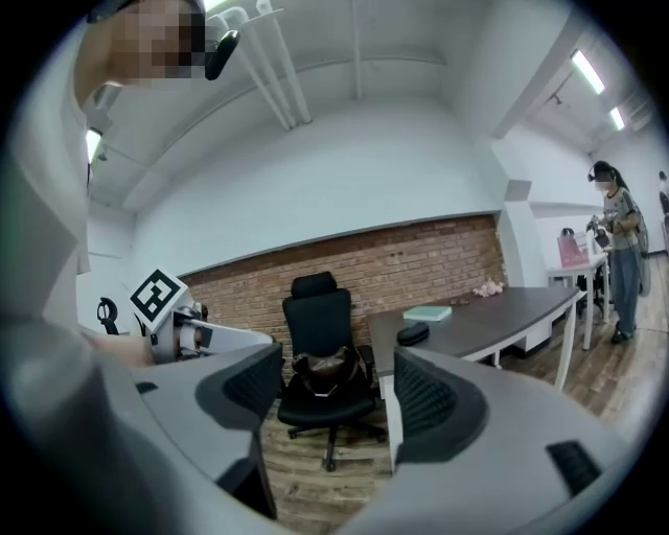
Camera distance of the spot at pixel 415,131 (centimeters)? 118.2cm
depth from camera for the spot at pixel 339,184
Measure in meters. 1.212m
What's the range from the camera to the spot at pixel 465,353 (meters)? 0.385m
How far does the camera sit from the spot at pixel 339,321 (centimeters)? 107.8cm
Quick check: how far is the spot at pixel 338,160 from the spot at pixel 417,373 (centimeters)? 154.9cm
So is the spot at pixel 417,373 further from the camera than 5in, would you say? no
